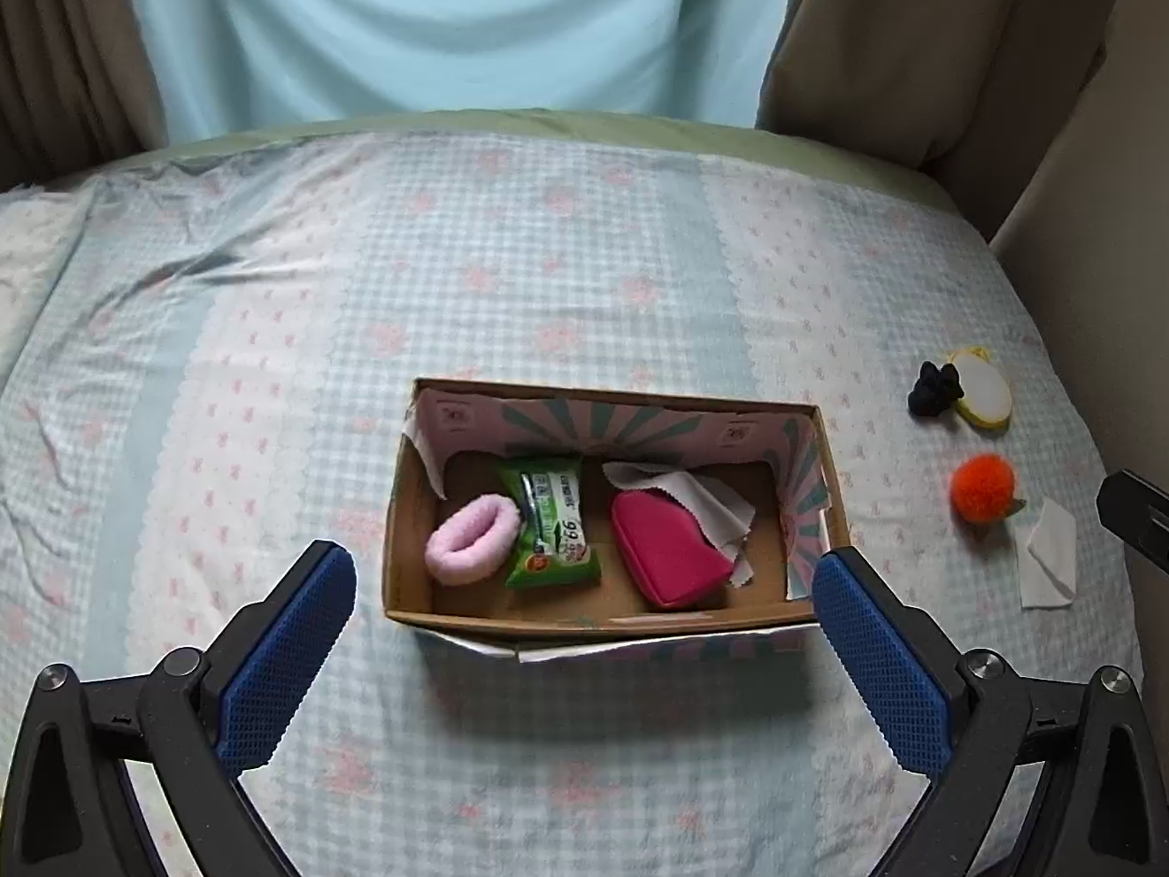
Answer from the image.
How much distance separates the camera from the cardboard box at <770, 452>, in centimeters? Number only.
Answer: 46.5
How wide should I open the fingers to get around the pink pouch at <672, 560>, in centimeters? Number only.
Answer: 6.4
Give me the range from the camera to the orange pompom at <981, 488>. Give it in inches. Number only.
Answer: 17.0
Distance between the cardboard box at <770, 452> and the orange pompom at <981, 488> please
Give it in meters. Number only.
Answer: 0.235
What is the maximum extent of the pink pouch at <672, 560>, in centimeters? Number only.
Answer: 10.4
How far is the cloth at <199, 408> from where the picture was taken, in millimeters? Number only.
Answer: 455
